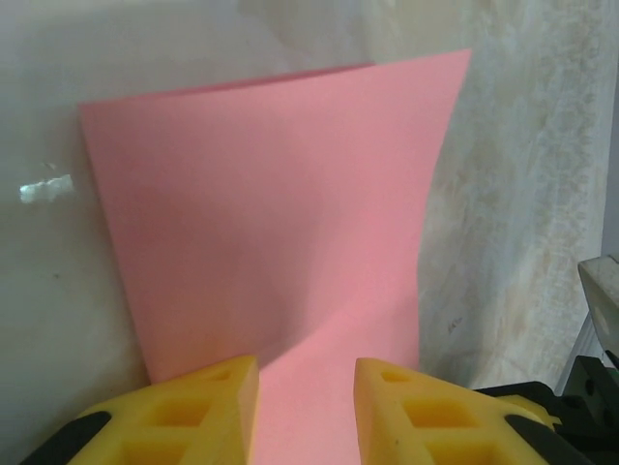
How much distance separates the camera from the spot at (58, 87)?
Around 62 millimetres
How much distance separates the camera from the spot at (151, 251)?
Around 76 millimetres
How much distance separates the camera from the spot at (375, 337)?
Around 139 millimetres
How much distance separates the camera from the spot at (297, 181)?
Around 100 millimetres
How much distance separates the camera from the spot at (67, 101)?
Around 63 millimetres
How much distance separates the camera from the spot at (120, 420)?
Around 62 millimetres
